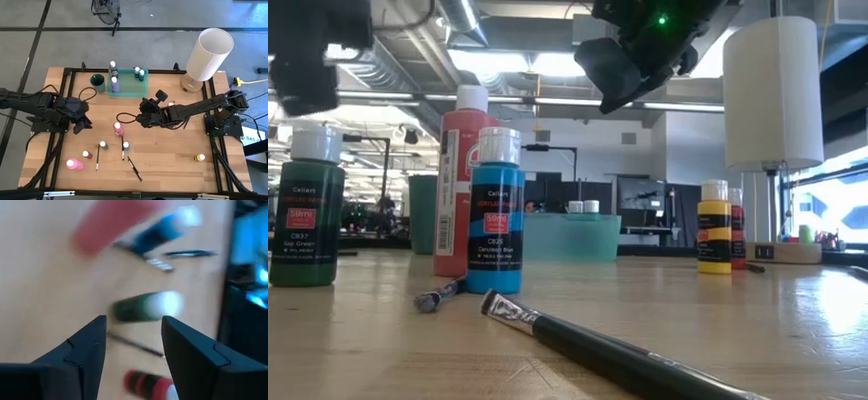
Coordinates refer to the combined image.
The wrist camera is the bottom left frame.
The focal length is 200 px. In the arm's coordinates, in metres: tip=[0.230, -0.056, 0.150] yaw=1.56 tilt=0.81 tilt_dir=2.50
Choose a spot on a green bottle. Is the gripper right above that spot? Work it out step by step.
Green bottle: pixel (145, 306)
Spot straight below the gripper: (52, 336)
Offset right in the image ≈ 0.075 m
Offset up in the image ≈ 0.029 m
Image right, in the arm's axes = (cos(yaw), sin(yaw)) = (cos(1.56), sin(1.56)) = (0.011, 1.000)
Image up, in the arm's axes = (-sin(yaw), cos(yaw)) = (-1.000, 0.011)
Move = offset right × image right + offset up × image up = 0.075 × (0.011, 1.000) + 0.029 × (-1.000, 0.011) = (-0.028, 0.075) m
Target = tip + move = (0.230, -0.056) + (-0.028, 0.075) = (0.202, 0.019) m
Distance to move = √((-0.028)² + 0.075²) = 0.080 m
Lined up (within 0.02 m)? 0.080 ≥ 0.02, so no
